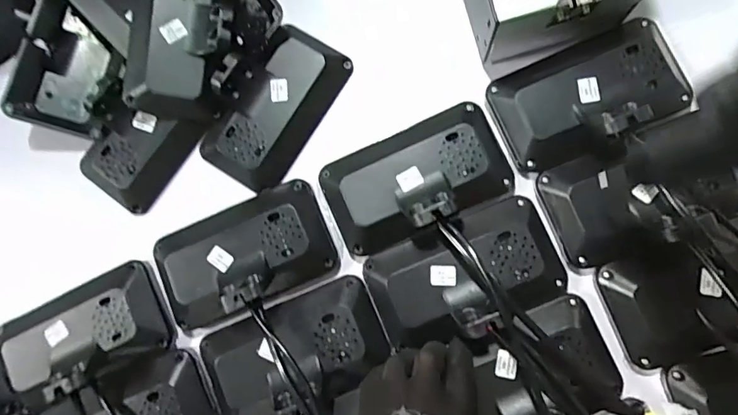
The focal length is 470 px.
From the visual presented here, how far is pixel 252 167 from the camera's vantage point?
0.43 meters

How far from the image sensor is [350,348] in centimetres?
39.8

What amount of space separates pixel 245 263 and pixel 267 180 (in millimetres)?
82

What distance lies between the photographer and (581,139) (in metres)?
0.40

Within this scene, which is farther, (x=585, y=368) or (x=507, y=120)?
(x=507, y=120)

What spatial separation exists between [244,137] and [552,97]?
27.8 cm

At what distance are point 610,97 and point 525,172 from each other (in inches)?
3.62

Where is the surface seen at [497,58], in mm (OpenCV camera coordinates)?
(120, -140, 439)

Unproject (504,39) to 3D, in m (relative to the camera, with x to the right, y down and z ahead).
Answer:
(0.127, -0.157, 0.440)

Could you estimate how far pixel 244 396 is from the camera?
1.389 ft

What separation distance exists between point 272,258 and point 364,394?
140 millimetres

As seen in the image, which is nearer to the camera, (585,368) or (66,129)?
(585,368)

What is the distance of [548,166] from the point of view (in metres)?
0.41

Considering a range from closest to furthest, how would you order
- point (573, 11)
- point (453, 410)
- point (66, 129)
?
point (453, 410) → point (573, 11) → point (66, 129)

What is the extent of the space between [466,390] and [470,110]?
9.34 inches

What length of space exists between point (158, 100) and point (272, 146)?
11.5 cm

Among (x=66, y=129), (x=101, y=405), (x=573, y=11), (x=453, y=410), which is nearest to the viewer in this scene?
(x=453, y=410)

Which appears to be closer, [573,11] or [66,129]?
[573,11]

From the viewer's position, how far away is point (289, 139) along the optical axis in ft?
1.46

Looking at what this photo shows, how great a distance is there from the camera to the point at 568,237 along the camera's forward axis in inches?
15.75

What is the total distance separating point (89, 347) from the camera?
41.0cm

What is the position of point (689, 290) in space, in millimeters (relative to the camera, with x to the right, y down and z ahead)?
(255, 66, 374)

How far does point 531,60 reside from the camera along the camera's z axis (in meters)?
0.44
